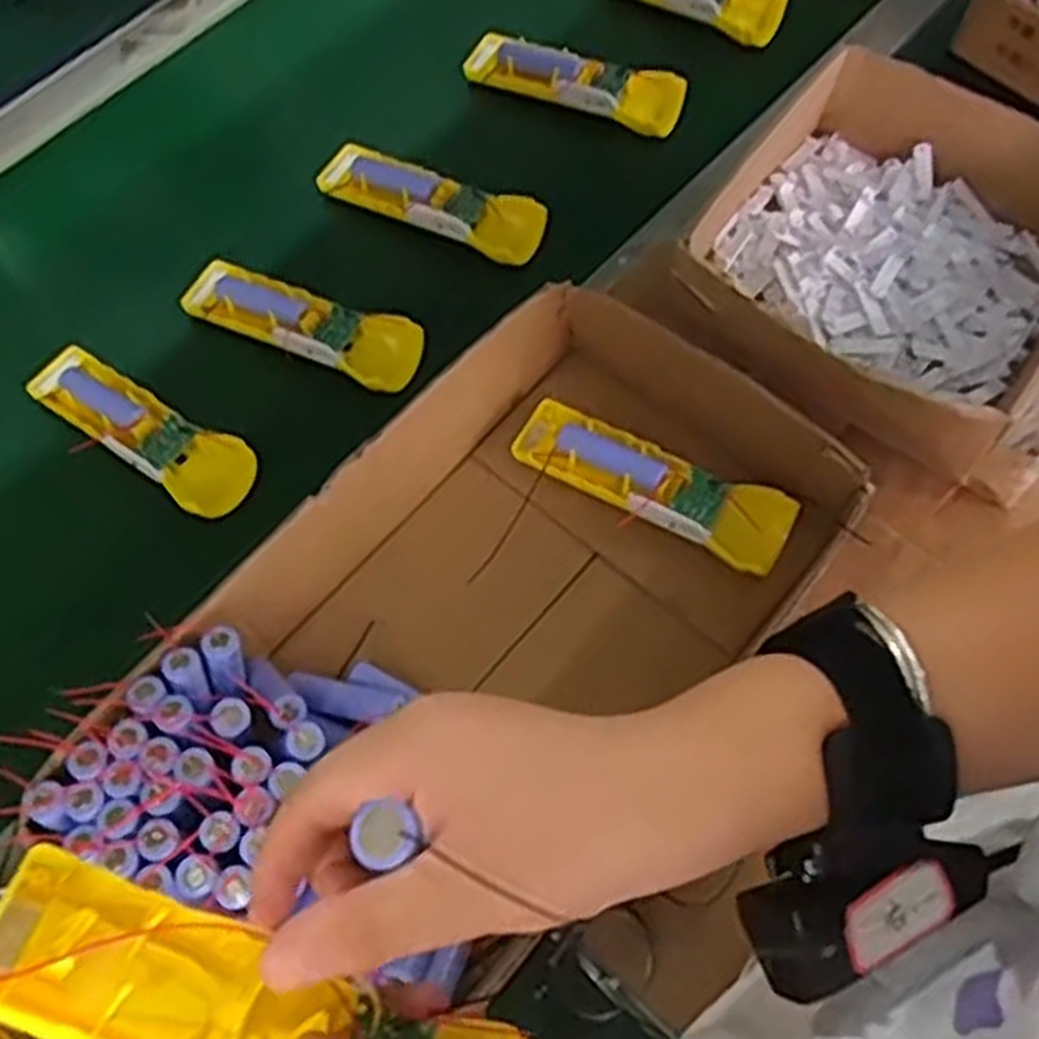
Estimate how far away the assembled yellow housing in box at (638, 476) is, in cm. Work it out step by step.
Endpoints: (529, 417), (784, 543)
Physical size: about 16.4 cm
Apparent size = sqrt((784 - 529)^2 + (543 - 417)^2) = 284 px
Focal length: about 1050 px
Depth = focal length * physical size / apparent size = 1050 * 16.4 / 284 = 60.6 cm
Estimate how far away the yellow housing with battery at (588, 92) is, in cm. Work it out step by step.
Endpoints: (464, 61), (682, 111)
Physical size: about 16.8 cm
Apparent size = sqrt((682 - 464)^2 + (111 - 61)^2) = 224 px
Depth = focal length * physical size / apparent size = 1050 * 16.8 / 224 = 78.8 cm
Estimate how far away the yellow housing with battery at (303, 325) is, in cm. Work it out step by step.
Endpoints: (198, 275), (419, 366)
Physical size: about 15.7 cm
Apparent size = sqrt((419 - 198)^2 + (366 - 275)^2) = 239 px
Depth = focal length * physical size / apparent size = 1050 * 15.7 / 239 = 69.0 cm
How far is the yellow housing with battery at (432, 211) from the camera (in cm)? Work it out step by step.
Endpoints: (320, 171), (543, 239)
Physical size: about 16.3 cm
Apparent size = sqrt((543 - 320)^2 + (239 - 171)^2) = 233 px
Depth = focal length * physical size / apparent size = 1050 * 16.3 / 233 = 73.5 cm
